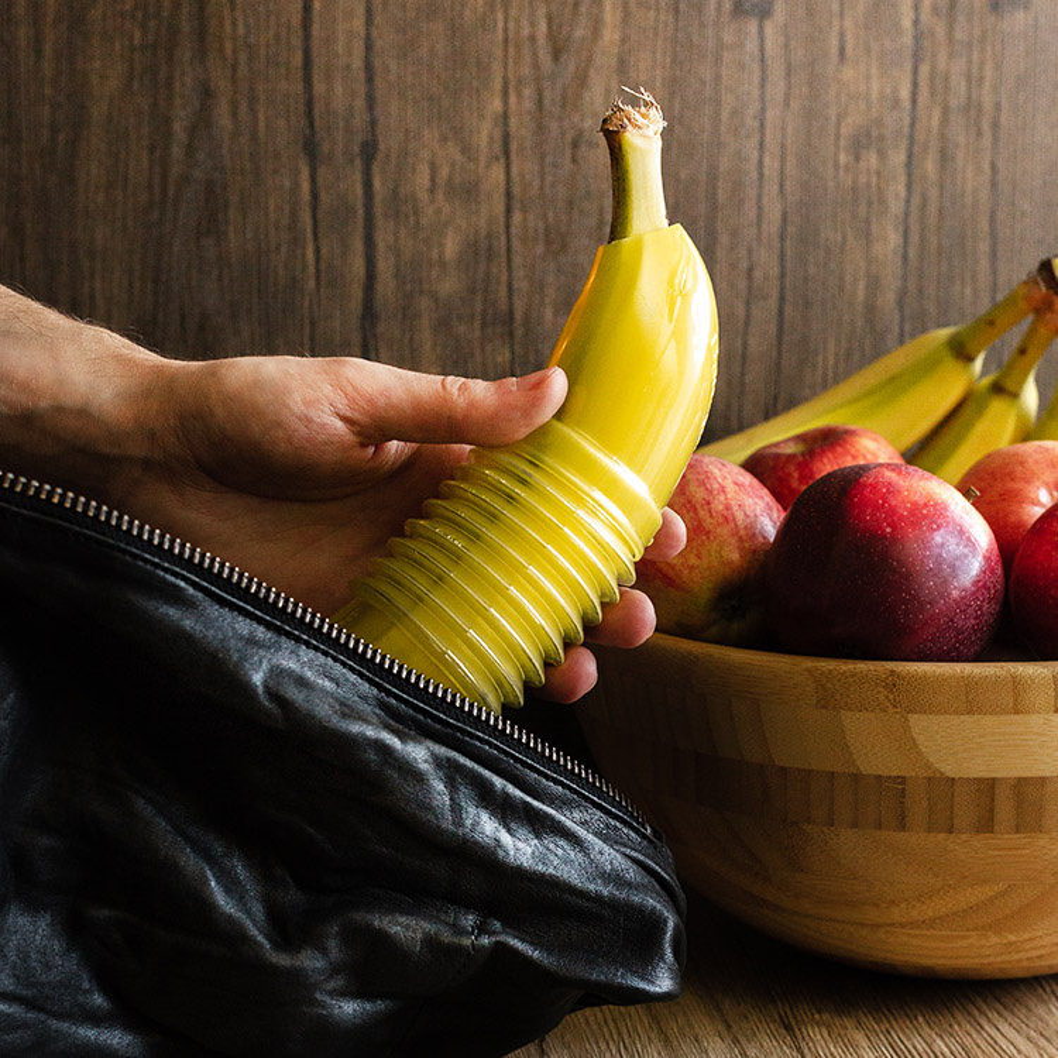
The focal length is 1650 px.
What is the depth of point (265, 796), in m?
0.422
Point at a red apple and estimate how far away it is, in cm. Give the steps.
Location: (883, 570)
Edge pixels: (768, 562), (1002, 576)
Size in the image = √((1002 - 768)² + (576 - 562)²) = 234 px
True size ≈ 7.8 cm
Distance from the camera = focal length · true size / size in the image = 1650 · 7.8 / 234 = 55.0 cm
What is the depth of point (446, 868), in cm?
43.2
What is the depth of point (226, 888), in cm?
42.3
